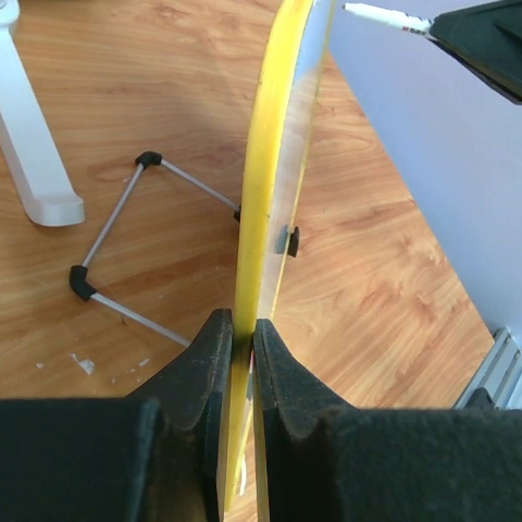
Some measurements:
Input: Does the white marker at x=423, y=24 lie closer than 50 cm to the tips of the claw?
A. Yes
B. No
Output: A.
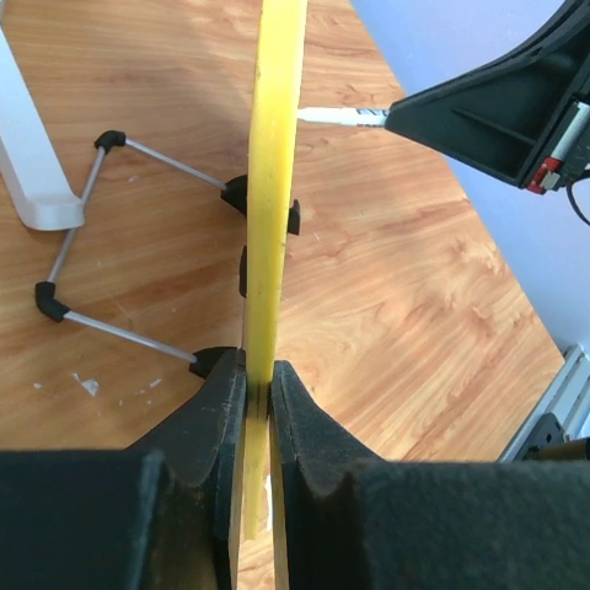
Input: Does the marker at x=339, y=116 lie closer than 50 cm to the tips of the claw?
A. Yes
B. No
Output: A.
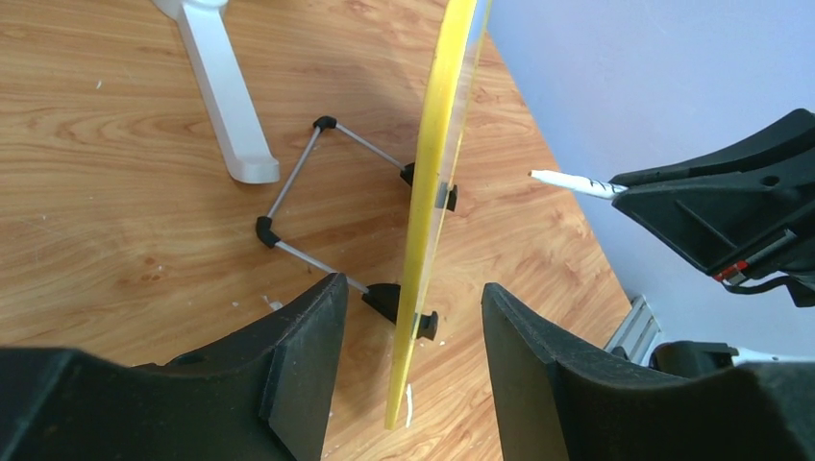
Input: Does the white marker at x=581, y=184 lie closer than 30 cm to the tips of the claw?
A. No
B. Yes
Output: B.
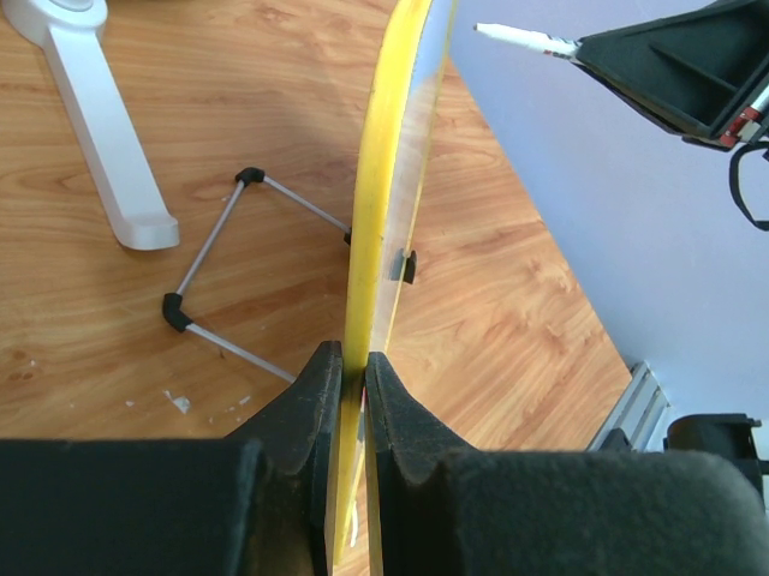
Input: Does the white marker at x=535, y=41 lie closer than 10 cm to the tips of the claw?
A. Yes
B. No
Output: B.
